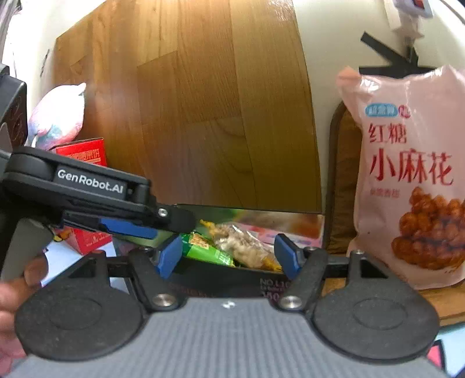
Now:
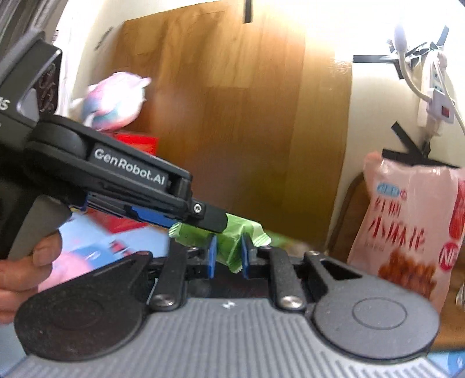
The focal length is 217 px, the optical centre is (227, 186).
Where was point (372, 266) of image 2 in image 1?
[389, 219]
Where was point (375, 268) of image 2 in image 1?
[393, 222]
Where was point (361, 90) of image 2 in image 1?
[308, 10]
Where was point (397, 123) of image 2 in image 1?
[365, 33]
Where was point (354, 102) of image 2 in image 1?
[302, 23]
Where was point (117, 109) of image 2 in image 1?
[55, 125]
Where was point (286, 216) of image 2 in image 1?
[262, 183]
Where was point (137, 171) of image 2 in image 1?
moved
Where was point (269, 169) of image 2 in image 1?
[223, 132]
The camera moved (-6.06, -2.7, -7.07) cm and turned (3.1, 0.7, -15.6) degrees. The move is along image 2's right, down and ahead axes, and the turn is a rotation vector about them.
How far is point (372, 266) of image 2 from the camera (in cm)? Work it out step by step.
Match in image 1: (389, 219)
Lens distortion: too large to triangulate
Depth by eye ≈ 23.4 cm
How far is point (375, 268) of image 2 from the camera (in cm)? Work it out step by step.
Match in image 1: (393, 222)
Lens distortion: too large to triangulate
Depth by eye ≈ 23.0 cm
